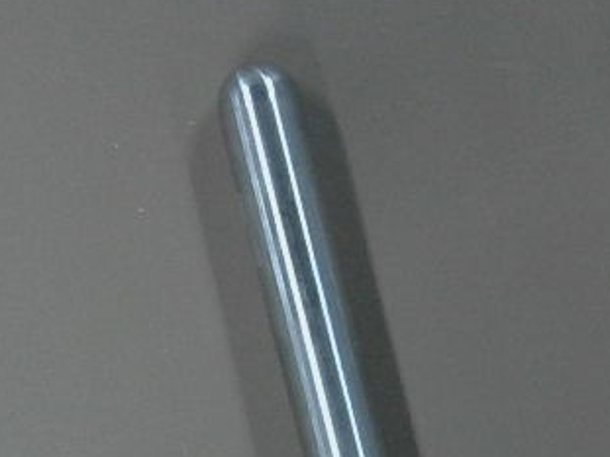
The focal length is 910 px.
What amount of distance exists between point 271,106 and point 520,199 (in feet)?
0.279

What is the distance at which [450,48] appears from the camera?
29.2cm

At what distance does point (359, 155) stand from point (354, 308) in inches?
1.86

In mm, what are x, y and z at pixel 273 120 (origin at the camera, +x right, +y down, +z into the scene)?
(-9, -31, 267)

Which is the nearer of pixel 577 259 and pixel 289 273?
pixel 289 273

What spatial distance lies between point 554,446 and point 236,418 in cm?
10.2

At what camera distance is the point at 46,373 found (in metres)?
0.270

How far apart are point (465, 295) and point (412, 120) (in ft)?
0.185

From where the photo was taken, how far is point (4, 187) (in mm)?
271

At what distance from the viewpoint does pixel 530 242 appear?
0.962ft

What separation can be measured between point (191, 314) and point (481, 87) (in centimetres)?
11.4

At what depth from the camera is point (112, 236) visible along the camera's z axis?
10.82 inches

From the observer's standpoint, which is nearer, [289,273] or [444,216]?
[289,273]

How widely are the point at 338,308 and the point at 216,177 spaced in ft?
0.181

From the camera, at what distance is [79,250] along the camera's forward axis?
0.273m

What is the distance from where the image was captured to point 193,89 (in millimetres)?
280

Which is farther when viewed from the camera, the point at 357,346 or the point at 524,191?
the point at 524,191

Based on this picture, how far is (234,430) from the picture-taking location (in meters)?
0.277

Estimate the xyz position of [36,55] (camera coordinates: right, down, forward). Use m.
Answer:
(-0.080, -0.052, 0.274)

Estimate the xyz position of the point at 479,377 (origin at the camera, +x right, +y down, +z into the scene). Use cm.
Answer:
(5.5, 4.7, 28.9)

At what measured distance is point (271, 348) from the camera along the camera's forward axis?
280 mm
